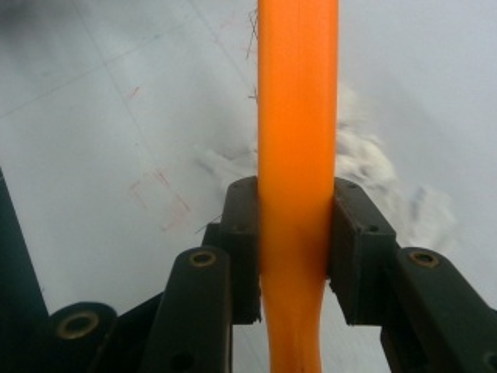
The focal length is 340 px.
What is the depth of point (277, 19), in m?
0.084
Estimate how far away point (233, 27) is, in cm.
28.8
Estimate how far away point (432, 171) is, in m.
0.236
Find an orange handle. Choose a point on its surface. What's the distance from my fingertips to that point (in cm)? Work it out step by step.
Where the fingertips would meet: pixel (288, 205), depth ≈ 11.2 cm
Orange handle: pixel (297, 22), depth ≈ 8.4 cm
Ahead = object depth - fingertip depth = 8.4 - 11.2 = -2.8 cm
Right of the fingertips ≈ 0.0 cm
Down from the fingertips ≈ -4.7 cm
Distance = √(ahead² + right² + down²) = √((-2.8)² + 0.0² + (-4.7)²) = 5.5 cm
